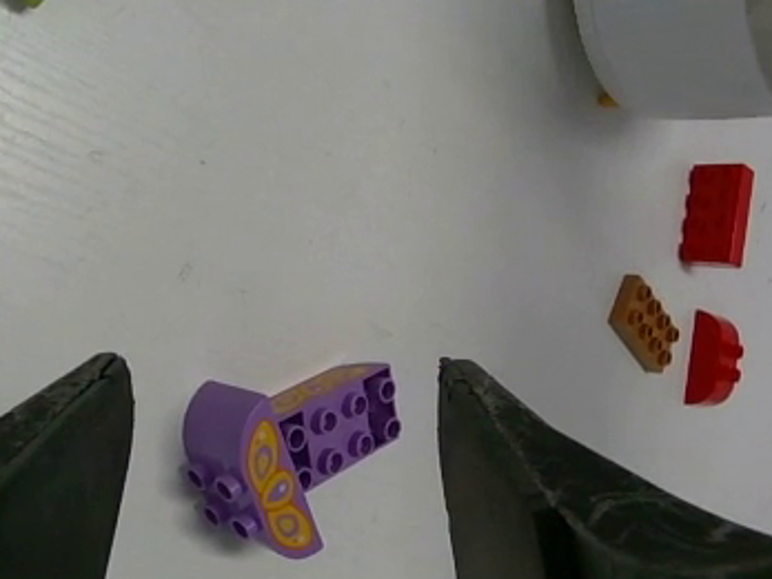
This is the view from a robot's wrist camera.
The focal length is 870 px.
Input: If a pan meant to centre the purple lego at (258,453) went the wrong way, which edge of the view would the purple lego at (258,453) drift toward, right or left?
Output: Left.
Input: Which side, right or left, should the arm veer to deliberately nudge the purple lego at (258,453)?
Output: Left.
